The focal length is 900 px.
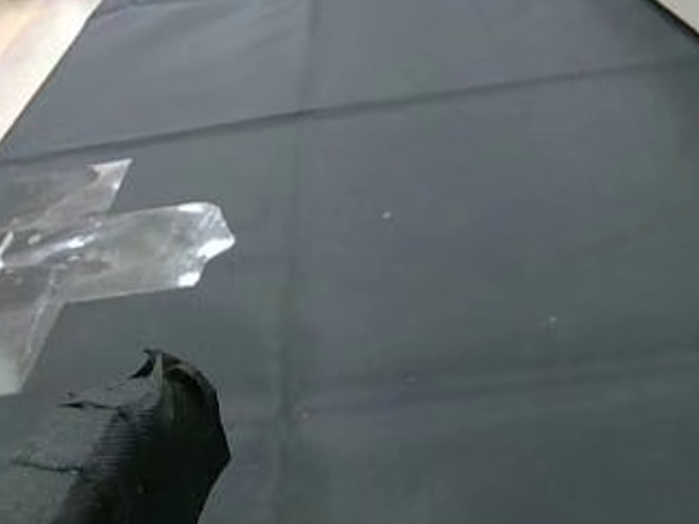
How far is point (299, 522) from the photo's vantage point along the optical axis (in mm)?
217

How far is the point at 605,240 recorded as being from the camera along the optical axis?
0.294 metres

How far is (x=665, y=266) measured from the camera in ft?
0.901

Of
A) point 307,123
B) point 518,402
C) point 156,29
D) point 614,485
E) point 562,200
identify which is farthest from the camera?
point 156,29

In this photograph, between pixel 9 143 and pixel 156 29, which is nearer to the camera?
pixel 9 143

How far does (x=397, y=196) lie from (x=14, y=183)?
18.2cm

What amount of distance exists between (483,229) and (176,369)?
227 mm

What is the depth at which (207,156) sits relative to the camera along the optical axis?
1.327 ft

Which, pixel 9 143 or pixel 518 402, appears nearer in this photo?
pixel 518 402

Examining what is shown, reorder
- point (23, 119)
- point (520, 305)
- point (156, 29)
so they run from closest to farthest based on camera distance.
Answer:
1. point (520, 305)
2. point (23, 119)
3. point (156, 29)

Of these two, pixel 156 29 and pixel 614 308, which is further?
pixel 156 29

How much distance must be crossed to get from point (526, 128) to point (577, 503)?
0.673 ft

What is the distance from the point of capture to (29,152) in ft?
1.447

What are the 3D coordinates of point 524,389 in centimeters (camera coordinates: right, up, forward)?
(4.8, -3.5, 24.1)

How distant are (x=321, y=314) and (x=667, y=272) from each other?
111 millimetres

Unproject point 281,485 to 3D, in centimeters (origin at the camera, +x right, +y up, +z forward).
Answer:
(-1.7, -5.8, 22.8)

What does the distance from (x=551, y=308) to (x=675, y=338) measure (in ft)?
0.130

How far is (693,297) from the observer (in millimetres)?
259

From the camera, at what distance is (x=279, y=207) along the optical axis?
35.5 cm

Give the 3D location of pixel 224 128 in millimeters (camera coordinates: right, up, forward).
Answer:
(-58, 62, 426)

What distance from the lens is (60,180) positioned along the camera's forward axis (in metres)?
0.407

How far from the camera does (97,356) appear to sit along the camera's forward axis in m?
0.292

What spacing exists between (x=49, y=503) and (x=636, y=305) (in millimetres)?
219
